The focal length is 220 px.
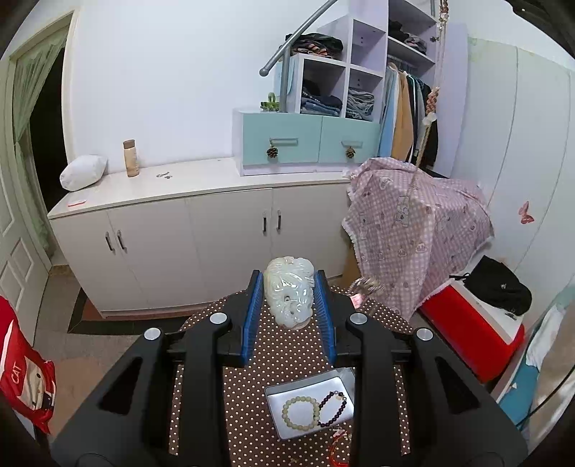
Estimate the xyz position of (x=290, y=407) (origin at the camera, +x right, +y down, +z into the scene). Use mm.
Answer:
(3, 306, 271)

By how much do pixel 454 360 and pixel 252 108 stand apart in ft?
4.389

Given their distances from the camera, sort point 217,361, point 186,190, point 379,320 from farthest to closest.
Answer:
point 186,190 → point 379,320 → point 217,361

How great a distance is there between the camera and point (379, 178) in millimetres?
961

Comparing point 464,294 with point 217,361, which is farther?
point 464,294

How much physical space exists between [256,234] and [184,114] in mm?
784

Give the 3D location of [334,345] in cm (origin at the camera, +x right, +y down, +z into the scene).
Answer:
(1.6, 4.3, 6.8)

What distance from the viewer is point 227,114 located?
1.127 m

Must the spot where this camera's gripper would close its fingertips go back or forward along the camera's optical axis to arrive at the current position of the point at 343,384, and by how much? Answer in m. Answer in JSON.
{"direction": "forward", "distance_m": 0.174}

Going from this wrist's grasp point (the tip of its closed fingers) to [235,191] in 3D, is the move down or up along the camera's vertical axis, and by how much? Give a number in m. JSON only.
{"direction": "up", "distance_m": 0.159}

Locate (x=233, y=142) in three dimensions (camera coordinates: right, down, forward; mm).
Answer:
(-301, -436, 1134)

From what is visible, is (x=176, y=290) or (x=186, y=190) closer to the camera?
(x=186, y=190)

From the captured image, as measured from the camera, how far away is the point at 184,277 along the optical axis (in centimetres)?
100.2

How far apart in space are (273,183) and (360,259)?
626 millimetres

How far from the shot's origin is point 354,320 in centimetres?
7.6

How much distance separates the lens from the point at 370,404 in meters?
0.040

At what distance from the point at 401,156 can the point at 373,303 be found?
3.018 feet

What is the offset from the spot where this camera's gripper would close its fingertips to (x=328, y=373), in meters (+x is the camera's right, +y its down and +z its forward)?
(0.062, 0.205, 0.157)

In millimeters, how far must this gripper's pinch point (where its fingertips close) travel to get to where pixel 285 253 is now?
1013

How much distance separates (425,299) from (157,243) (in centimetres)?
140.9

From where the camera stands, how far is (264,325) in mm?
422

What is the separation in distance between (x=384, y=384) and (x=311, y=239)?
1110 mm

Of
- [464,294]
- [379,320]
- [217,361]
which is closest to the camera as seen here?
[217,361]

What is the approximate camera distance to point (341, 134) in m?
1.015

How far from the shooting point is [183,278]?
1.002 m

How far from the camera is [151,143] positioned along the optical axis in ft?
3.421

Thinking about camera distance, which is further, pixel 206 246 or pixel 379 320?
pixel 206 246
